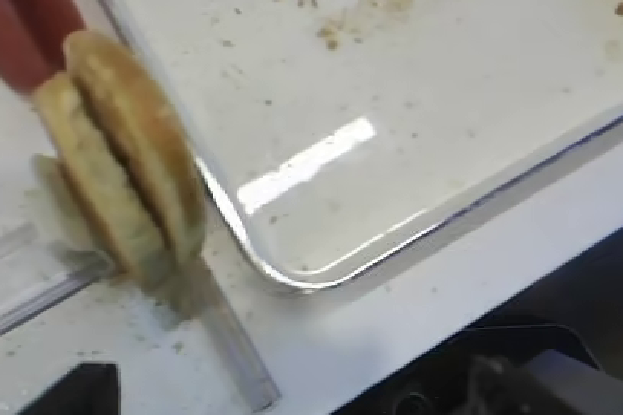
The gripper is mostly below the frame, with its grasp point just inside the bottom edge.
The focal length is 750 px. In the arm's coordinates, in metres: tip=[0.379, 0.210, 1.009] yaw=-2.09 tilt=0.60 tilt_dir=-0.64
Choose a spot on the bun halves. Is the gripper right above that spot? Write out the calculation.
Bun halves: pixel (120, 153)
Spot straight below the gripper: (249, 411)
Gap right in the image ~ -0.046 m
Gap up in the image ~ 0.083 m
Image right, in the arm's axes = (cos(yaw), sin(yaw)) = (cos(-2.09), sin(-2.09)) = (-0.496, -0.868)
Image up, in the arm's axes = (-sin(yaw), cos(yaw)) = (0.868, -0.496)
Move = gap right * image right + gap up * image up = -0.046 * (-0.496, -0.868) + 0.083 * (0.868, -0.496) = (0.095, -0.001) m
New position = tip + move = (0.379, 0.210) + (0.095, -0.001) = (0.474, 0.209) m
Length of the move = sqrt(0.095**2 + (-0.001)**2) = 0.095 m
Lined up (within 0.02 m)? 0.095 >= 0.02, so no
